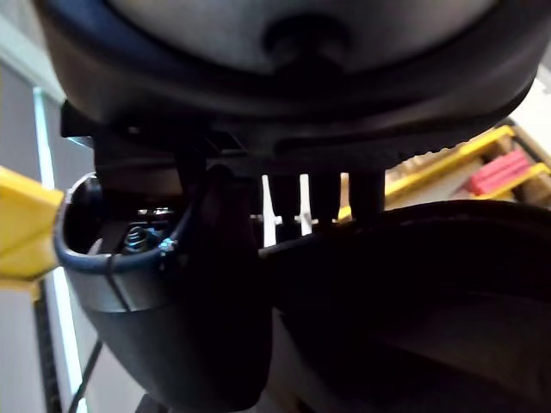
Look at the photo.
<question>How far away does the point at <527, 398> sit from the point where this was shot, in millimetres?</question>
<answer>about 79 millimetres</answer>
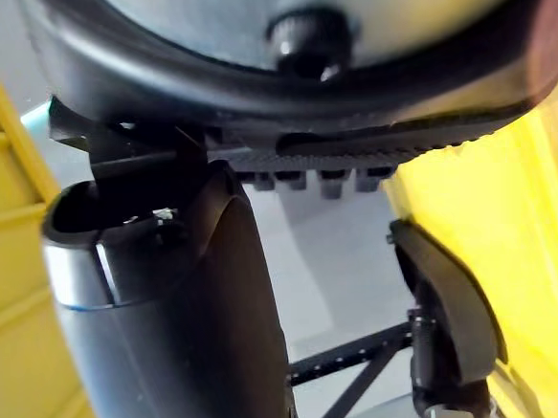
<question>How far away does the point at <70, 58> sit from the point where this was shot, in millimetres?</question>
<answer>about 54 millimetres</answer>
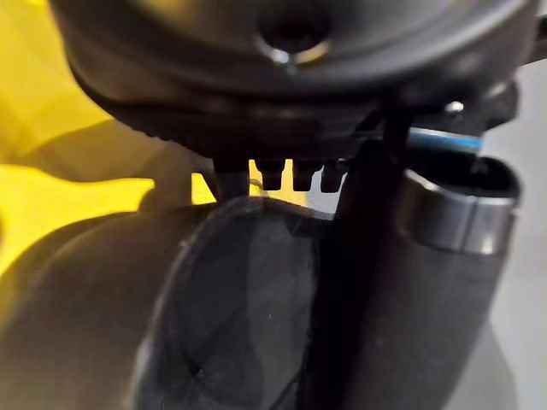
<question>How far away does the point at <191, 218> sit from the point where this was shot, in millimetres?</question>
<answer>about 72 millimetres</answer>
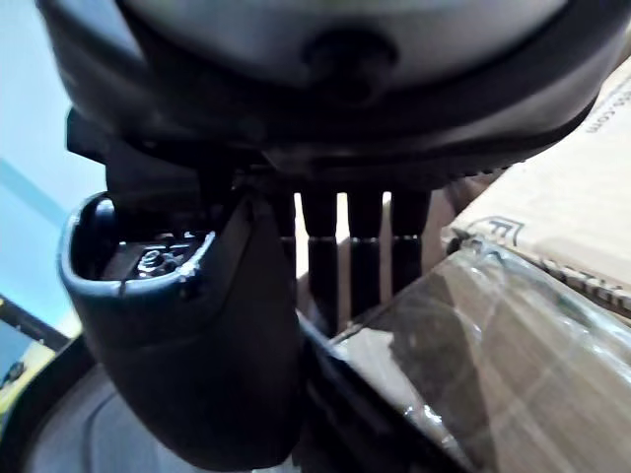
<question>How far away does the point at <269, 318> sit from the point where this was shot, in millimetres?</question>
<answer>about 68 millimetres</answer>
